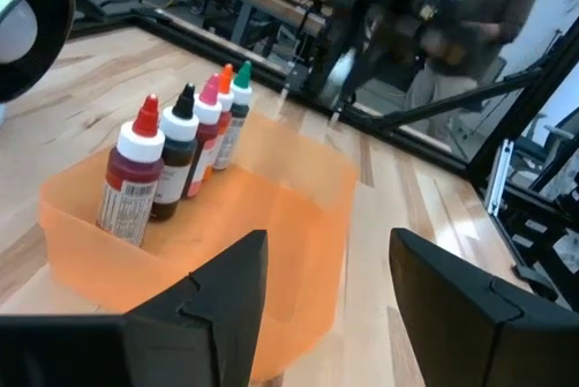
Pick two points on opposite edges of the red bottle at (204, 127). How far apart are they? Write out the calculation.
True span ~ 11.0 cm
Edge pixels: (197, 192), (211, 76)
Span in the image = sqrt((211 - 197)**2 + (192 - 76)**2) = 117 px
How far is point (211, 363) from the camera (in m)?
0.061
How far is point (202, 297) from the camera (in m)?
0.066
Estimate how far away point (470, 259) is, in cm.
49.9
